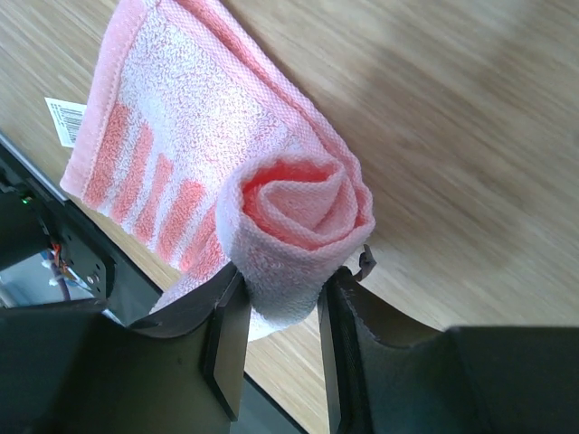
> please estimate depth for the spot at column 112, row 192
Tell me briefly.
Estimated at 0.199m.
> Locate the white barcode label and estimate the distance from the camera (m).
column 68, row 122, 0.244m
